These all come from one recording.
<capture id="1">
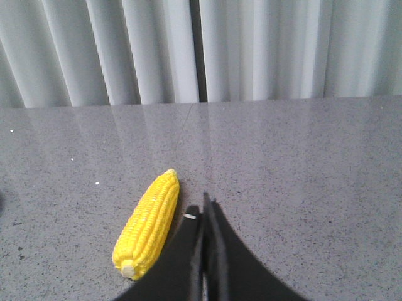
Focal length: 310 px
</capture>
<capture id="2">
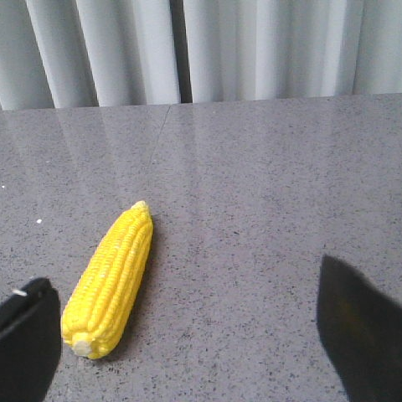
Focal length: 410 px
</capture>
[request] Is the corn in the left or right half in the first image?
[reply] left
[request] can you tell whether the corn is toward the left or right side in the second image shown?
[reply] left
